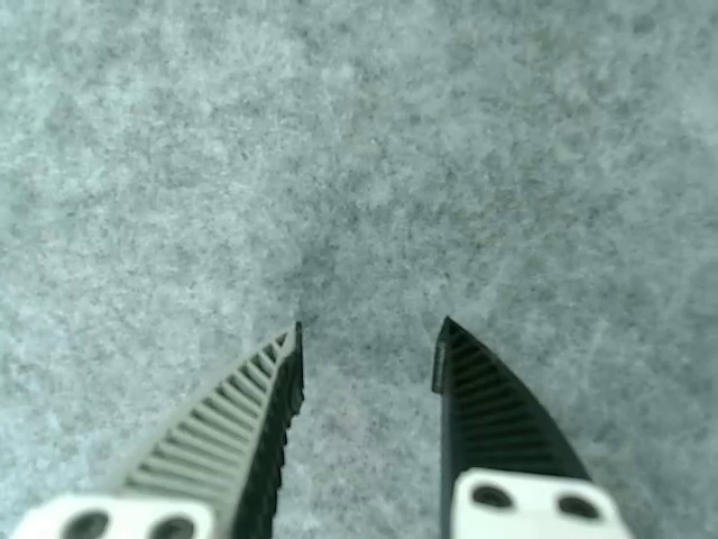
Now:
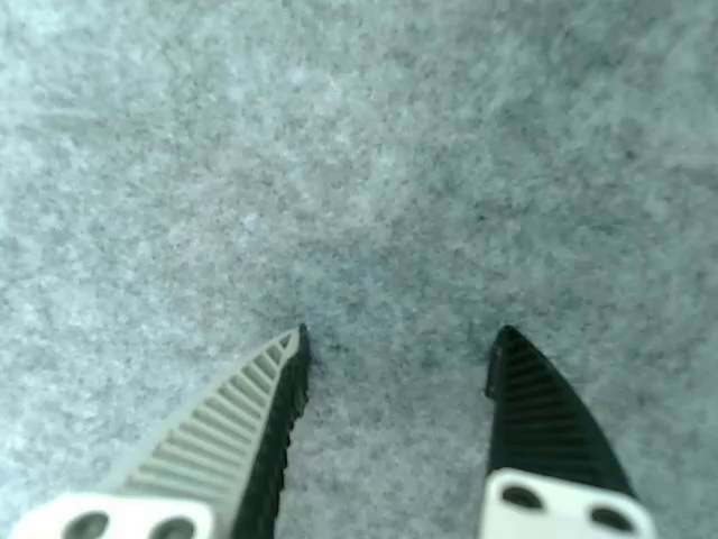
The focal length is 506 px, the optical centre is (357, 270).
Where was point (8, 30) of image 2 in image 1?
out of view
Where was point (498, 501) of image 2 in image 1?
on the gripper
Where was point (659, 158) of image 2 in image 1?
[193, 111]
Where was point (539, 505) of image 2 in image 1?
on the gripper
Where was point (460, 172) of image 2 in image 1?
[38, 184]
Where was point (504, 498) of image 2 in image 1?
on the gripper
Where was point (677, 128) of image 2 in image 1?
[193, 82]
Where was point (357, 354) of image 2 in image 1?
[39, 368]
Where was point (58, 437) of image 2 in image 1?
out of view
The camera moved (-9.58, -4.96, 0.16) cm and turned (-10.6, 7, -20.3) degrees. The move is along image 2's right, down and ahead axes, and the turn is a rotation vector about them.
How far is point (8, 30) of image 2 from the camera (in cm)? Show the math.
Match in image 1: out of view, so can't triangulate
Depth by eye ≈ 9.1 cm
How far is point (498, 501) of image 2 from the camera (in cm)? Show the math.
Match in image 1: it moves with the camera, so can't triangulate
Depth by eye ≈ 7.2 cm
